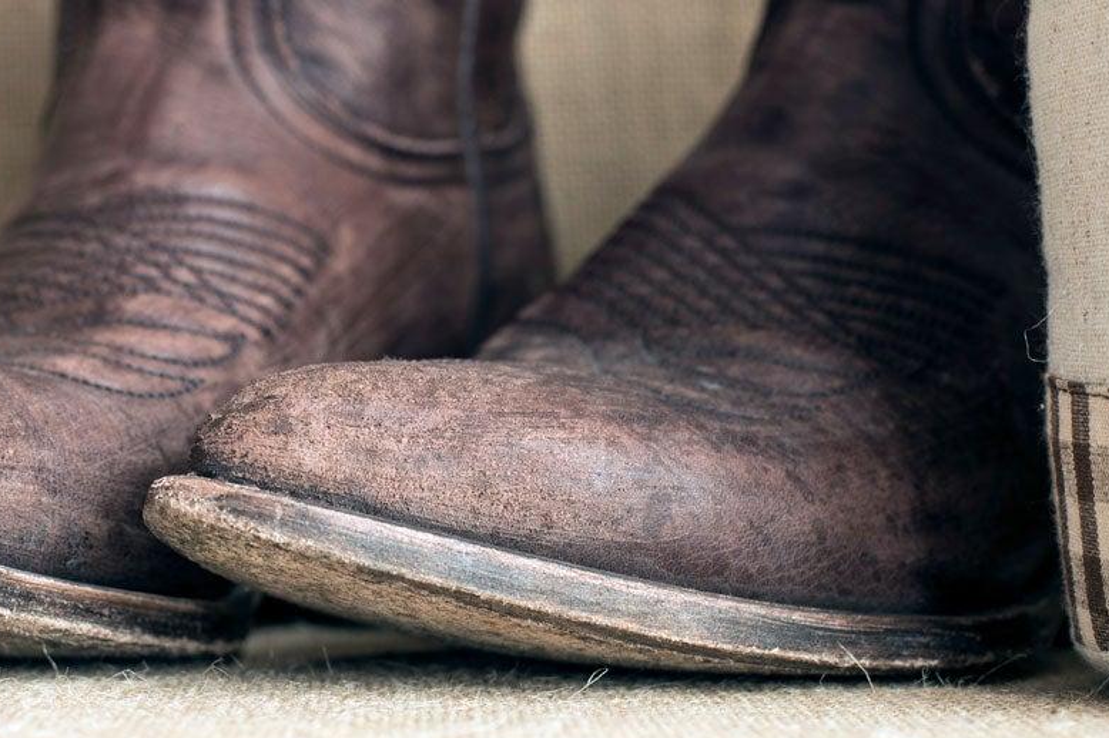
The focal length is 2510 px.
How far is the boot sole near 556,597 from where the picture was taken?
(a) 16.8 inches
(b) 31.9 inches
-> (a) 16.8 inches
